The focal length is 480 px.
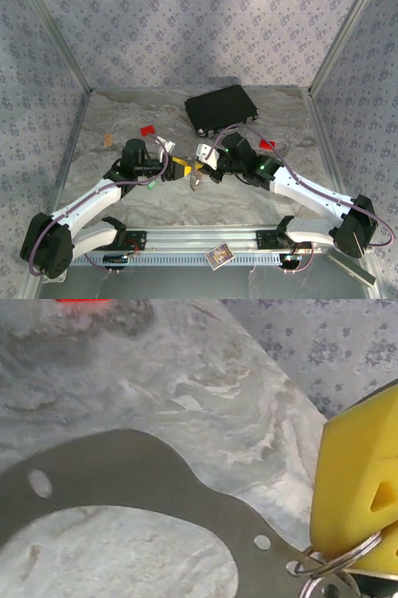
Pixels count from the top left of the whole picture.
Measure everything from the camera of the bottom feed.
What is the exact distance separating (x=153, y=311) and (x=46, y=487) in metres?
0.275

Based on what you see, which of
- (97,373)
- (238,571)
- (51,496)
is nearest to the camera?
(51,496)

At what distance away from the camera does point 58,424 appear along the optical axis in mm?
361

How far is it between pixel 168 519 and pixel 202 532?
0.108 ft

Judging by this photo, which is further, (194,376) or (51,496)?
(194,376)

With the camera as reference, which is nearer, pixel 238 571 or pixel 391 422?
pixel 391 422

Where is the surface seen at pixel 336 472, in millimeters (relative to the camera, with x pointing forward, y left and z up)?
(105, -31, -5)

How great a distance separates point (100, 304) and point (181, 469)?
18.4 centimetres

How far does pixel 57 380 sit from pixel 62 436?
0.053 m

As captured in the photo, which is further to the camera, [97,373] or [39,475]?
[97,373]

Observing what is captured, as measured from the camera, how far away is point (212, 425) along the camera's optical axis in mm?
481

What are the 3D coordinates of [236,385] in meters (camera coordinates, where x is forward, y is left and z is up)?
(0.558, -0.045, 0.073)

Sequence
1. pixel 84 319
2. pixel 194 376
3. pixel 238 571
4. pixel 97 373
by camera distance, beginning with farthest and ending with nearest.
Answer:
pixel 194 376 > pixel 84 319 > pixel 97 373 > pixel 238 571

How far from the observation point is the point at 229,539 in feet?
1.324

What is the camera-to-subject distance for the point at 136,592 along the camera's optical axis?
0.319 m

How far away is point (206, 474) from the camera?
0.433m

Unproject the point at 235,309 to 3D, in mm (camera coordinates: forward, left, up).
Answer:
(743, -58, 214)

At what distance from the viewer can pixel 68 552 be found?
30.6cm

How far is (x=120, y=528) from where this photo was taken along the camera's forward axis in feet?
1.119

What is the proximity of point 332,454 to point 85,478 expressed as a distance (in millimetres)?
263

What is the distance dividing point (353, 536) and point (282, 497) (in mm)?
398

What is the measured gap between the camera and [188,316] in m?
0.577

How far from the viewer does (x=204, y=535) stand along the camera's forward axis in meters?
0.388
